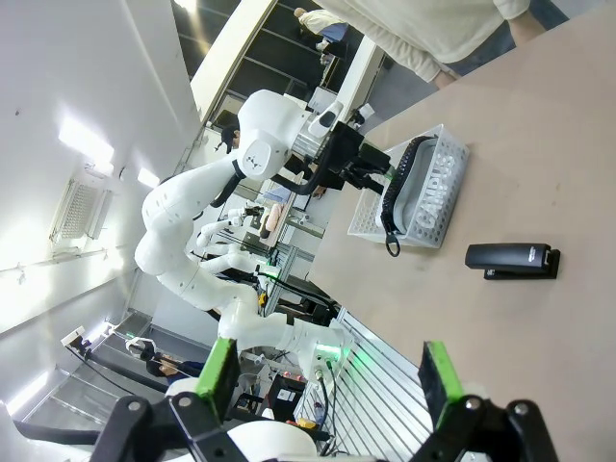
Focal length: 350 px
**How far into the scene is the spot at pixel 447,31, counting from the camera? I need it in metres. Number only.**
0.642

**Give me the range from the camera to the basket @ 361,220. I need it in metres. Number only.**
0.808

**At what distance from the camera does the spot at pixel 443,417 appear? I need it in metres. Number only.**
0.092

**depth check: the spot at pixel 152,294 vs the spot at pixel 50,96, which is farther**
spot at pixel 152,294

**Please report the distance between the lens and the spot at pixel 279,200. I need it in metres. Number only.**
2.635

